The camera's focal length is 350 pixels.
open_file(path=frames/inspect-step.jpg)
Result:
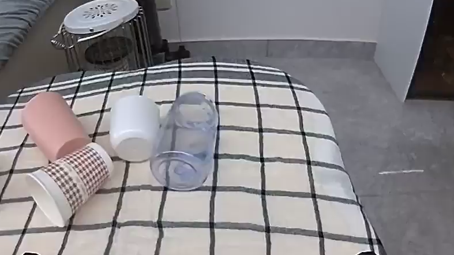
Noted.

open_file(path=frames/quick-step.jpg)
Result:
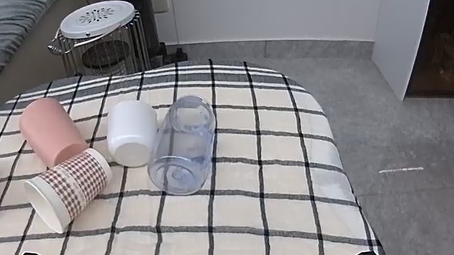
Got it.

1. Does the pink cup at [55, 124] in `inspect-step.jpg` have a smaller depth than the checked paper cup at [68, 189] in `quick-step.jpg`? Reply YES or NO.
NO
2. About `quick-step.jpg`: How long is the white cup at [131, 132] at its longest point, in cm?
8.8 centimeters
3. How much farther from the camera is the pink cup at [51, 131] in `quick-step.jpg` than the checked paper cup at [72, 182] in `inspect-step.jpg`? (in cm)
5.9 centimeters
